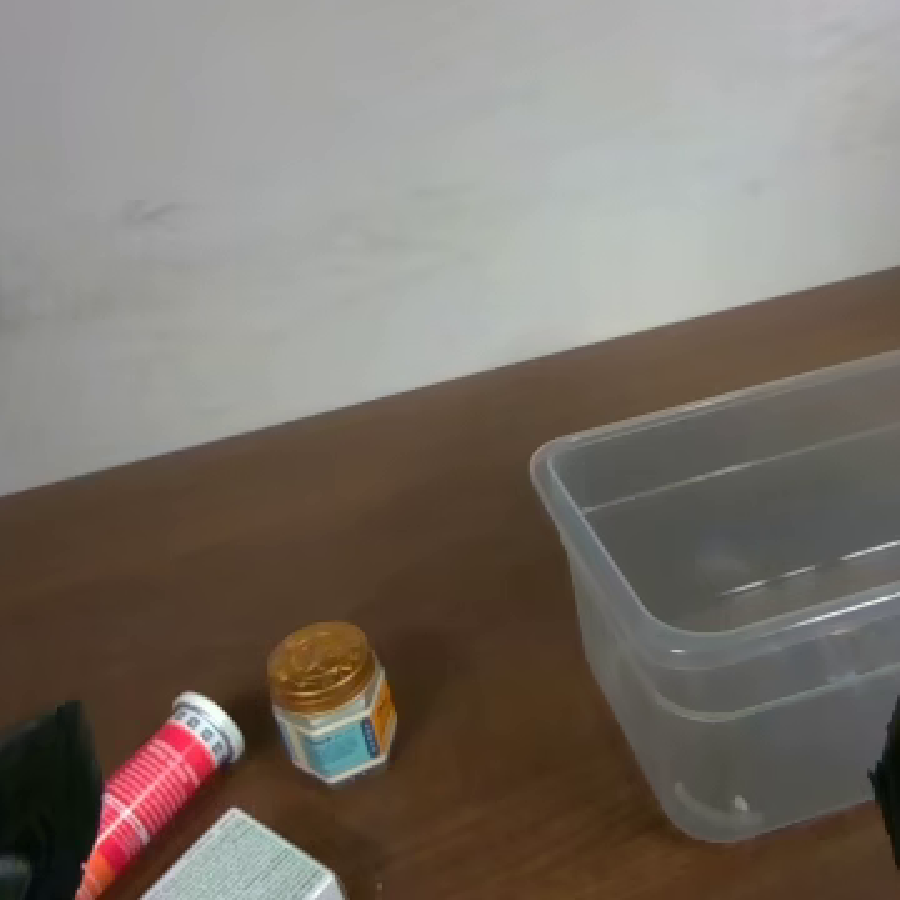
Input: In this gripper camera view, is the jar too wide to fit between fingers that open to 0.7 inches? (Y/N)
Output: Y
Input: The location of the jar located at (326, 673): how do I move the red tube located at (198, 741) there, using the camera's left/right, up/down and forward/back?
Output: 2.0 inches right; 1.2 inches up; 0.5 inches back
